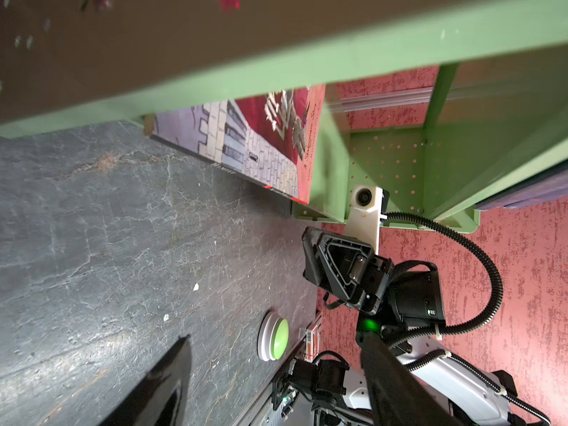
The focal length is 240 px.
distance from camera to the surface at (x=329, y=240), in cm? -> 25.9 cm
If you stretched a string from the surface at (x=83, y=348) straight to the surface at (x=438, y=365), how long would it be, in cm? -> 45.4 cm
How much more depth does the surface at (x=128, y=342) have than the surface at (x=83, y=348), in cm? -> 3.4 cm
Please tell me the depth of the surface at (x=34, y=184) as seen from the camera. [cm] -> 15.5 cm
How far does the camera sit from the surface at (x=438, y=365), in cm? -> 37.5 cm
